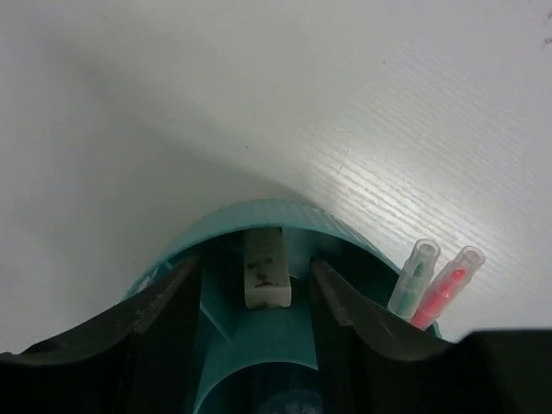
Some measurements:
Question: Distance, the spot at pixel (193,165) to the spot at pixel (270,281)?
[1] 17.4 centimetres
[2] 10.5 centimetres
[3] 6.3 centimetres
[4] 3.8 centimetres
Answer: [2]

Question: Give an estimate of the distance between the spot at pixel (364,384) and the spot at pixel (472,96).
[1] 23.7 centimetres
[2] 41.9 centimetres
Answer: [1]

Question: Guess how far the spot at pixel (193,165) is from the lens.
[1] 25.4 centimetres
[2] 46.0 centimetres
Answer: [1]

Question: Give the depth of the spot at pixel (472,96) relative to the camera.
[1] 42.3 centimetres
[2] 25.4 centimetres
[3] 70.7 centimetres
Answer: [2]

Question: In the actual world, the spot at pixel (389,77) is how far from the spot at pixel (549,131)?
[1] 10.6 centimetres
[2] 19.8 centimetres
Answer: [1]

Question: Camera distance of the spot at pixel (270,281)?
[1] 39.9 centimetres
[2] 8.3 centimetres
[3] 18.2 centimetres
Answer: [3]

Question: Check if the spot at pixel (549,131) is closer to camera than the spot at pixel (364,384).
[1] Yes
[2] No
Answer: [2]

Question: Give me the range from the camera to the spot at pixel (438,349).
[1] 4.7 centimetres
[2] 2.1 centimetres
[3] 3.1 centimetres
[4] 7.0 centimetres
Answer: [4]

